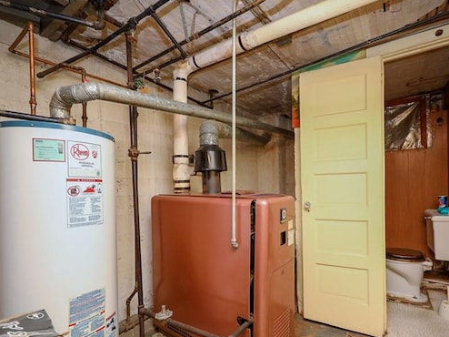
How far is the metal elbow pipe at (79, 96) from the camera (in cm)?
119.6
